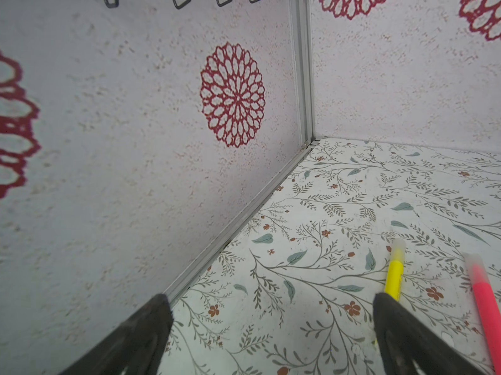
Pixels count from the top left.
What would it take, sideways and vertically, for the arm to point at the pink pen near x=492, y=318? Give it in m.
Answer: right: 0.205 metres and down: 0.103 metres
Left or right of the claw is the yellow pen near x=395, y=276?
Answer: right
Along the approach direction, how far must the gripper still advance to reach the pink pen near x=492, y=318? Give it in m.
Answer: 0.059 metres
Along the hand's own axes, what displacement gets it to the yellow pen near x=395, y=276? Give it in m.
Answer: right: 0.140 metres, down: 0.106 metres and forward: 0.107 metres
